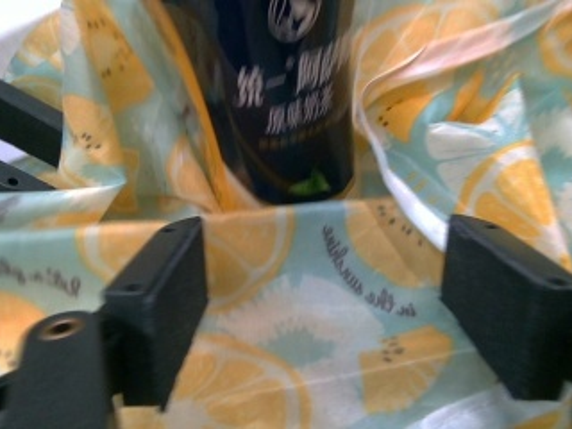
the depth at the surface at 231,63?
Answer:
Looks like 3.4 in.
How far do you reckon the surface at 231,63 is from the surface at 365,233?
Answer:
Around 2.2 in.
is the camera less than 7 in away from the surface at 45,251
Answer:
Yep
